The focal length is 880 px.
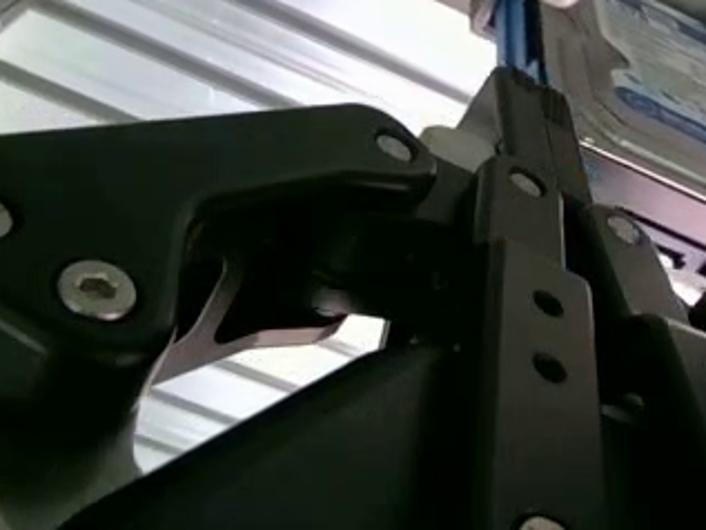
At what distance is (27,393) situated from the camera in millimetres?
75

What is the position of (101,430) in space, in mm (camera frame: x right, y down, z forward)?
(-21, 14, 80)

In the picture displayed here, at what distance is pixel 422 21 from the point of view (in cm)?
35.2

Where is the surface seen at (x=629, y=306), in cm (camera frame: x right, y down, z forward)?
(3.4, 0.5, 10.7)

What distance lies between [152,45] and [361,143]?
289mm

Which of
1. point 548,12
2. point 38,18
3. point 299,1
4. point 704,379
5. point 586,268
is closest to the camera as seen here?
point 704,379

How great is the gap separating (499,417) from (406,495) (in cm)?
1.0

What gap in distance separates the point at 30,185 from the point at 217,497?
3.6cm

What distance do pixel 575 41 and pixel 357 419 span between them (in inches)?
7.75

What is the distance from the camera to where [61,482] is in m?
0.076

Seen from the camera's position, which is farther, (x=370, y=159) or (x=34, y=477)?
(x=370, y=159)

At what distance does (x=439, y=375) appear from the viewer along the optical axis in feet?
0.291

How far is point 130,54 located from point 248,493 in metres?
0.341

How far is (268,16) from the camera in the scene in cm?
36.1

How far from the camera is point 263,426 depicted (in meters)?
0.077

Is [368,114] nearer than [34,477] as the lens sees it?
No

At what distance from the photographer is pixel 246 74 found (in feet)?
1.245

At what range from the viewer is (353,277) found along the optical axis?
0.113 metres

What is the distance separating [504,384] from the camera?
8.0 cm

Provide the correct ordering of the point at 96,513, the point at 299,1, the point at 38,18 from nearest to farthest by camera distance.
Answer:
the point at 96,513 → the point at 299,1 → the point at 38,18

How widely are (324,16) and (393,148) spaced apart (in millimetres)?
257

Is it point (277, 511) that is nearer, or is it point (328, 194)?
point (277, 511)

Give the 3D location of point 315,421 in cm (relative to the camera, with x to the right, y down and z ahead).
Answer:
(-0.3, 1.3, 7.8)
